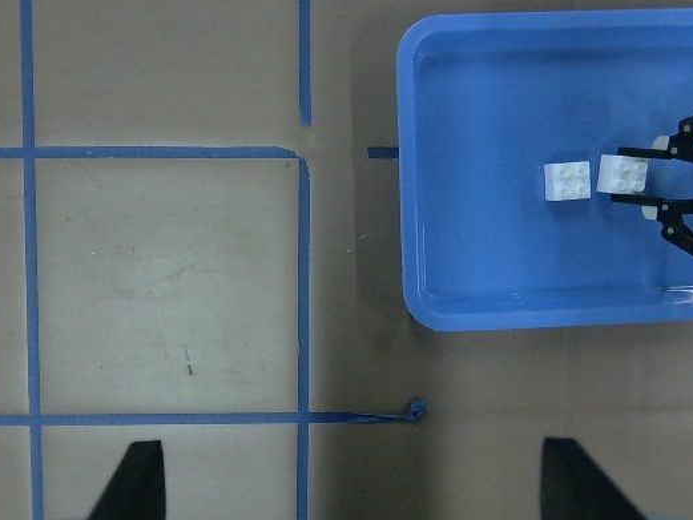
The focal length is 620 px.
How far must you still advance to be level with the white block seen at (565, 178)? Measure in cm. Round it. Around 37 centimeters forward.
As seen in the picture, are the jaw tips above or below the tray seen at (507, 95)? The jaw tips appear below the tray seen at (507, 95) in the picture.
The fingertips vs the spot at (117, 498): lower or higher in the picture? The fingertips are higher in the picture.
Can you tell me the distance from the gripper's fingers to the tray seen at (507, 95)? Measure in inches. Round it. Estimated at 18 inches.
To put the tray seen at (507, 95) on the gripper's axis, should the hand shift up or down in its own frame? Move up.
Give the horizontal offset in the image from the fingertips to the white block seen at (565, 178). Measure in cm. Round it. Something like 21 centimeters to the right.
